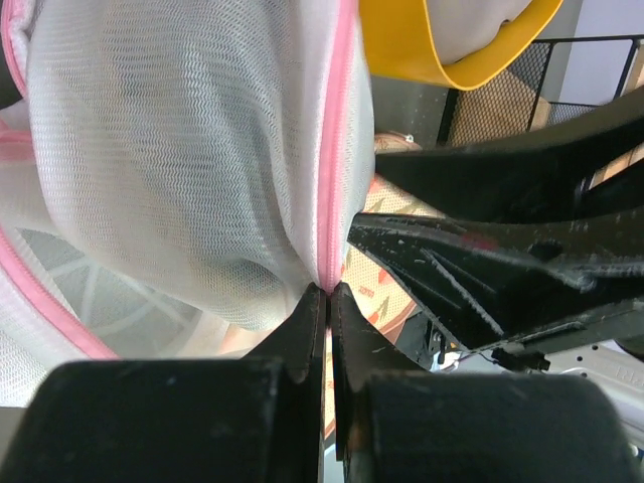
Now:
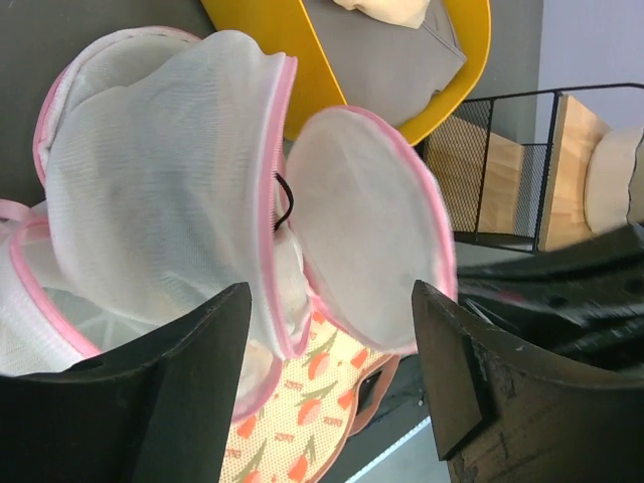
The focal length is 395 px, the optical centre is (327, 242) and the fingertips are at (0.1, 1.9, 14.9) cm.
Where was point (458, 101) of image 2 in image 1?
[532, 37]
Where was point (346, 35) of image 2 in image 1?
out of view
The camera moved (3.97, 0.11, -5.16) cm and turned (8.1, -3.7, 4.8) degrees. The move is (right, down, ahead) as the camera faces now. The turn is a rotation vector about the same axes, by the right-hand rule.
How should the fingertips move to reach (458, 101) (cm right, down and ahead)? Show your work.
Match in image 1: (532, 37)
Lens distortion: small
Corrected for the turn = (532, 37) rotated by (-8.1, 3.7, -4.8) degrees = (536, 81)
Shift in x = 536 − 458 = 78 px
Pixels from centre = 536 − 327 = 209 px
Depth = (focal length × move right − pixels from centre × move ahead) ÷ shift = (395 × 3.97 − 209 × (-5.16)) ÷ 78 = (1568.15 − (-1078.44)) ÷ 78 = 2646.59 ÷ 78 = 33.9 cm
Right of the camera ≈ 11.4 cm
Down from the camera ≈ -12.3 cm
From the fingertips = (right, down, depth) − fingertips = (11.4, -12.3, 33.9) − (0.1, 1.9, 14.9) = (11.3, -14.2, 19.0) cm
Is that point where the fingertips would close? no
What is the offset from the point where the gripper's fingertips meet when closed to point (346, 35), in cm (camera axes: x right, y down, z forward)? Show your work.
Match in image 1: out of view, so can't triangulate
Depth ≈ 28.5 cm
Right of the camera ≈ 1.4 cm
Down from the camera ≈ -15.1 cm
From the fingertips = (right, down, depth) − fingertips = (1.4, -15.1, 28.5) − (0.1, 1.9, 14.9) = (1.3, -17.0, 13.6) cm
Is that point where the fingertips would close? no
